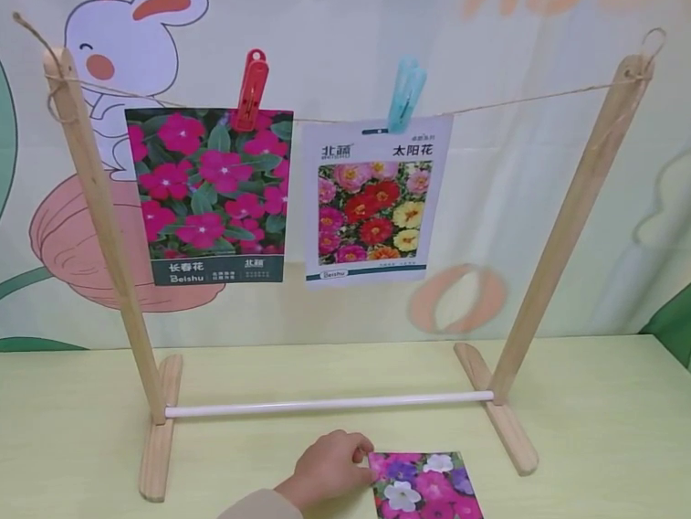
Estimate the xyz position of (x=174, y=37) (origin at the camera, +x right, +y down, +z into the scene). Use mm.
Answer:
(-152, -219, 435)

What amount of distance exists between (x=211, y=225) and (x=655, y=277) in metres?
0.646

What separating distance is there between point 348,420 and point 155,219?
0.375 metres

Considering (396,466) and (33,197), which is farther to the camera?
(396,466)

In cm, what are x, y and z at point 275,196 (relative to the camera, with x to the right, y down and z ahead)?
(-5.6, -5.6, 38.7)

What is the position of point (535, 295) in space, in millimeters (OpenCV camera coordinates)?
(202, 43, 533)

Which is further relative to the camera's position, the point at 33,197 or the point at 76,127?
the point at 33,197

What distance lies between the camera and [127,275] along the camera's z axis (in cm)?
42.0

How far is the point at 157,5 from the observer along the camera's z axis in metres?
0.419

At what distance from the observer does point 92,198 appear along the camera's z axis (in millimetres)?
358

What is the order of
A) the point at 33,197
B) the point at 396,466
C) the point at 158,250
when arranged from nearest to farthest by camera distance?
1. the point at 158,250
2. the point at 33,197
3. the point at 396,466

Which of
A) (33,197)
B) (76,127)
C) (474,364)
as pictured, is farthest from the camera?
(474,364)

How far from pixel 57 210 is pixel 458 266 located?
499 mm

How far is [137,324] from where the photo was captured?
456 millimetres

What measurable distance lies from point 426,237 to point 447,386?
12.53 inches

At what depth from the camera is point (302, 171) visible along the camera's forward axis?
0.385 m

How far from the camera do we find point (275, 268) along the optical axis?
43.2 cm

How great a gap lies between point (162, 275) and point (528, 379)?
54.6 centimetres

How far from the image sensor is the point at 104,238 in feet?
1.260

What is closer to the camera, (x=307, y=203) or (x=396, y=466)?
(x=307, y=203)

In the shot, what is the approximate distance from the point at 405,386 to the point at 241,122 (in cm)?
47.0

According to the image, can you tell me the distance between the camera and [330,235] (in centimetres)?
42.1

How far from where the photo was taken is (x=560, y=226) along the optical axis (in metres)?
0.479
